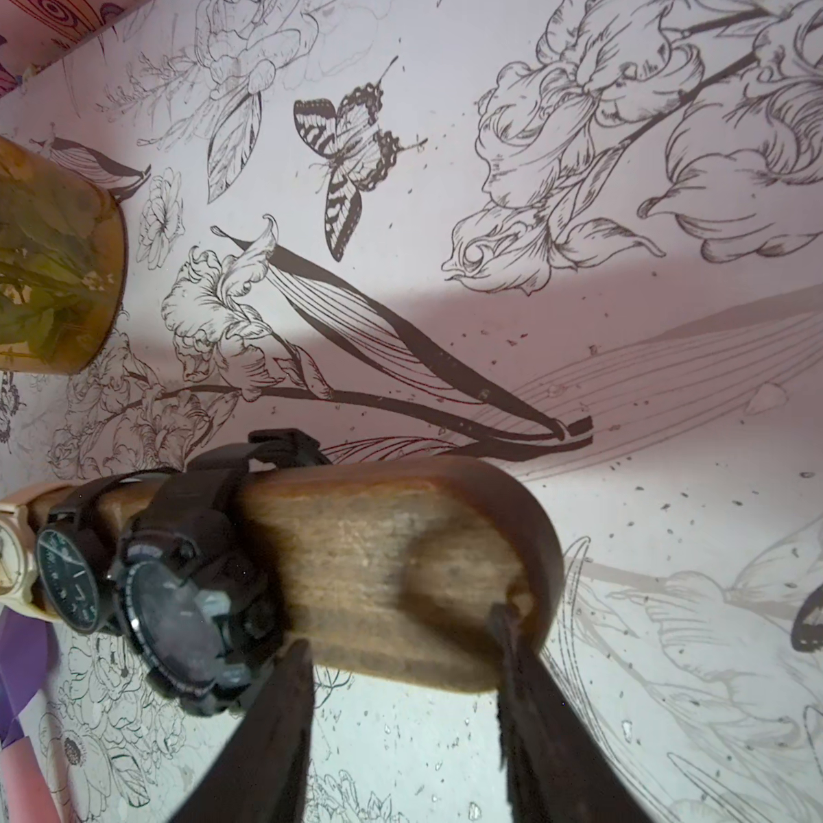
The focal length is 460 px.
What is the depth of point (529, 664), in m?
0.085
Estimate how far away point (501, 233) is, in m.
0.191
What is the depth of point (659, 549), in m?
0.153
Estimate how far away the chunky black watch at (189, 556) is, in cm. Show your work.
True span ≈ 4.3 cm
Edges: (121, 539), (270, 578)
Span in the image = √((270 - 121)² + (578 - 539)²) = 154 px
Depth = focal length × true span / span in the image = 460 × 4.3 / 154 = 12.8 cm
